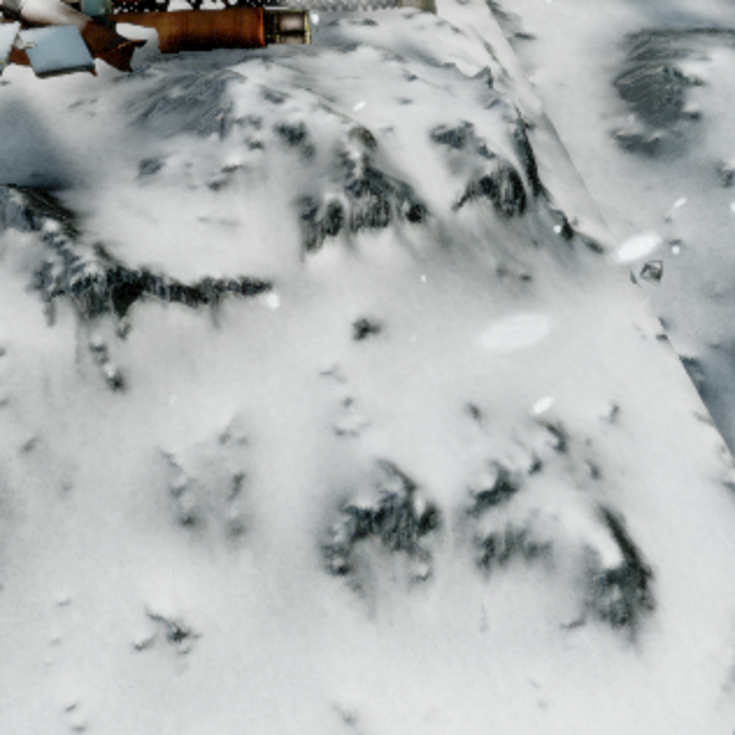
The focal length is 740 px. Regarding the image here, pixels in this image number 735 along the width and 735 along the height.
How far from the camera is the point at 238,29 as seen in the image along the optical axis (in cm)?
440

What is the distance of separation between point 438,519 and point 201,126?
215cm

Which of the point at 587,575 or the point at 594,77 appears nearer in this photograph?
the point at 587,575

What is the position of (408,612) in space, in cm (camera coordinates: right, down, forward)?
(15, 89, 296)

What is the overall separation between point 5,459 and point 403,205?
2.01 meters

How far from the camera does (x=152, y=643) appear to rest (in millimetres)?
2763

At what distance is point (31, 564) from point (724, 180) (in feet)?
13.9

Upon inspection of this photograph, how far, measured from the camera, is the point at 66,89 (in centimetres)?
432

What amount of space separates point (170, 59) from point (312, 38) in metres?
0.96

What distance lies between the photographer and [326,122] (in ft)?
11.3

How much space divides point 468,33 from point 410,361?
10.5 feet

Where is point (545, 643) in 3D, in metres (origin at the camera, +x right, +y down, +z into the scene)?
(0.66, 1.00, 3.00)

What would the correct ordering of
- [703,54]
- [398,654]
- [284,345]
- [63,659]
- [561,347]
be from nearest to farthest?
[63,659]
[398,654]
[284,345]
[561,347]
[703,54]

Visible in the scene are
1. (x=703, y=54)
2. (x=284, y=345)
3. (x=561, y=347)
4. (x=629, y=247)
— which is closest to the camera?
(x=284, y=345)

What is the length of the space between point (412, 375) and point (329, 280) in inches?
22.7

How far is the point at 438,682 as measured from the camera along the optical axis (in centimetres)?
290

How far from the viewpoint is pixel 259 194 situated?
3.38 meters

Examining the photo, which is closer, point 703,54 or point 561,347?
point 561,347

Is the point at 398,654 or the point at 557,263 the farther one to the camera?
the point at 557,263

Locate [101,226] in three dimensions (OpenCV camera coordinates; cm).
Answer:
(-117, -63, 315)

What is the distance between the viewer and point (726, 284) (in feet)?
13.7

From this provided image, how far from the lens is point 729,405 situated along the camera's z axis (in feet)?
12.6

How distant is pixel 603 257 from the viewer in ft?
14.1
